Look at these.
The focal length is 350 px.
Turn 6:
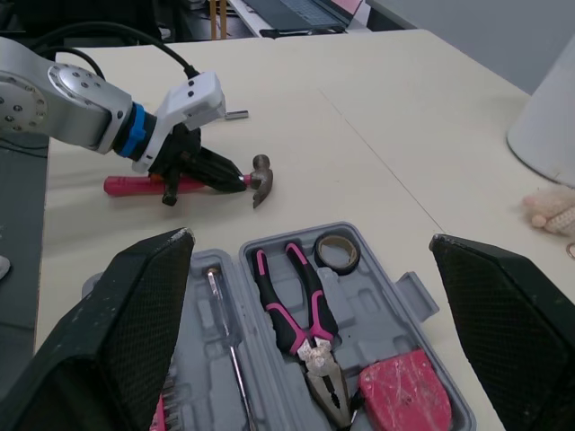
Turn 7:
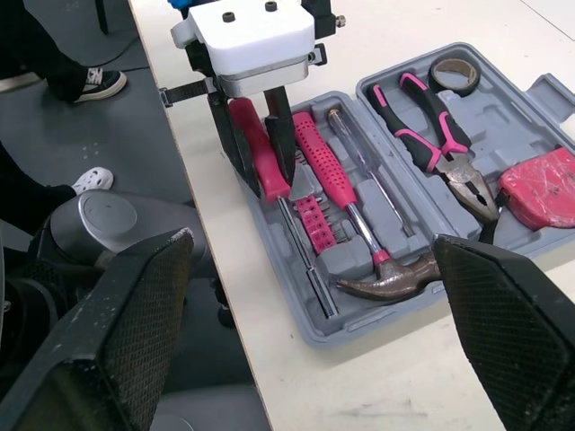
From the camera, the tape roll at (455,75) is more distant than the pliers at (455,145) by 4.3 centimetres.
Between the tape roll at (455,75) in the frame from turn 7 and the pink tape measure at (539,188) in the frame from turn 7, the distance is 13.4 centimetres.
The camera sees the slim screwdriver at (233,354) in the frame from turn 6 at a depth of 25.7 centimetres.
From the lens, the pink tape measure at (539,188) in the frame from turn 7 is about 24.9 centimetres away.
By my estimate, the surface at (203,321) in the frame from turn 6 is 27.7 centimetres from the camera.
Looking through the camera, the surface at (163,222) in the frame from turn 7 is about 42.1 centimetres away.
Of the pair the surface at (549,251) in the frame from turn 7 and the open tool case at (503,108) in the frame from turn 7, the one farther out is the open tool case at (503,108) in the frame from turn 7.
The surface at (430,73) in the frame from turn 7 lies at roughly 31.8 centimetres from the camera.
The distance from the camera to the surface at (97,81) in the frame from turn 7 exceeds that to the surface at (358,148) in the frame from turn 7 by 95.1 centimetres.
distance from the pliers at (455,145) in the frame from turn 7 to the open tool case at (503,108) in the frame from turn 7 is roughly 6.5 centimetres
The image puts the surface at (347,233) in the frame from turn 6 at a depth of 34.4 centimetres.
